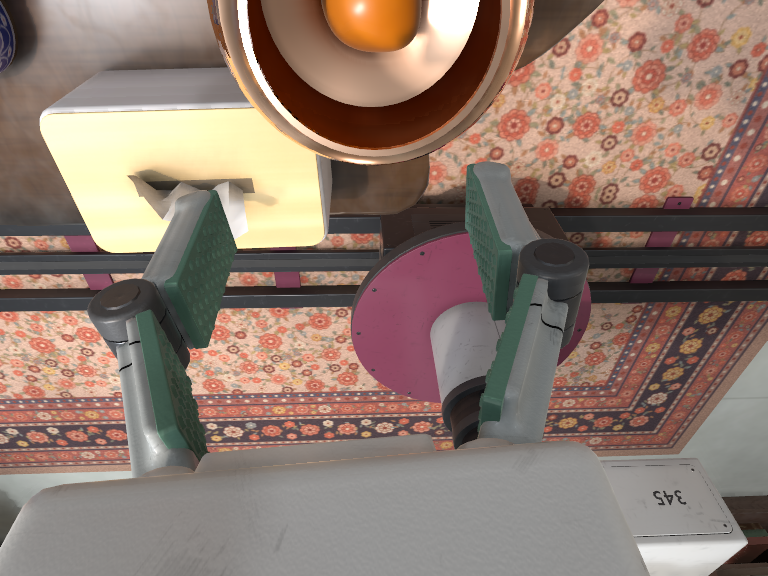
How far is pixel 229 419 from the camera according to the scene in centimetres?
151.2

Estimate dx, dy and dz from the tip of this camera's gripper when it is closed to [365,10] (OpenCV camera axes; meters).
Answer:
(0.001, -0.144, 0.127)

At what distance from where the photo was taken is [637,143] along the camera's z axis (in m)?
0.969

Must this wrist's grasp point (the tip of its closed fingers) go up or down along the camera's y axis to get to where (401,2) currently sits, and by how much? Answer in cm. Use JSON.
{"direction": "up", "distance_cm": 15.1}

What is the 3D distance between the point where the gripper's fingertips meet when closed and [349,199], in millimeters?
397

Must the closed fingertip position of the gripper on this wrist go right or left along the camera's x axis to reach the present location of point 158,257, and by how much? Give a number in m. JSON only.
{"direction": "left", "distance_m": 0.048}

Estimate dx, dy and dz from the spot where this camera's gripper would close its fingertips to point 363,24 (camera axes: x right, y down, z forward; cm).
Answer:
(0.0, -13.9, 13.3)

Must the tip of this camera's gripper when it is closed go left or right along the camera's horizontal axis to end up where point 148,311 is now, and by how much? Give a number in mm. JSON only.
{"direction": "left", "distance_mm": 43}

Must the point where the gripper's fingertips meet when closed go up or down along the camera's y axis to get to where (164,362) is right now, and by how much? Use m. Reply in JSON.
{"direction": "down", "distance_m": 0.038}

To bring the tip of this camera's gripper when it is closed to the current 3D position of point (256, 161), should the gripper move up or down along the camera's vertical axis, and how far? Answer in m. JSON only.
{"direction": "up", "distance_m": 0.084}

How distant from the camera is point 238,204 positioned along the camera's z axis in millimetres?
393

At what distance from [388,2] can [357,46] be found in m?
0.037

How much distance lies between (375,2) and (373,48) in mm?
32

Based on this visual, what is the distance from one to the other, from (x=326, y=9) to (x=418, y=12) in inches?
2.30

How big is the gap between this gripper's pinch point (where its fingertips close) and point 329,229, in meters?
0.885

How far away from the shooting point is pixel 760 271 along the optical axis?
1.209m

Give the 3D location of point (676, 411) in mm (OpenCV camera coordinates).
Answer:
(989, 418, 1596)

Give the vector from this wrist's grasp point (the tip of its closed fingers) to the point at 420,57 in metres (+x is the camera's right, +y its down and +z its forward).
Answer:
(0.039, -0.145, 0.186)

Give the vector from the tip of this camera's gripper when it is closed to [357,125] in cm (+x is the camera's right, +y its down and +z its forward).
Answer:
(-0.7, -9.6, 18.8)

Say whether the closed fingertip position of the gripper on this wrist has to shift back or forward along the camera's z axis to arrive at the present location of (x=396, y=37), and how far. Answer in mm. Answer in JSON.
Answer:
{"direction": "forward", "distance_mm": 144}
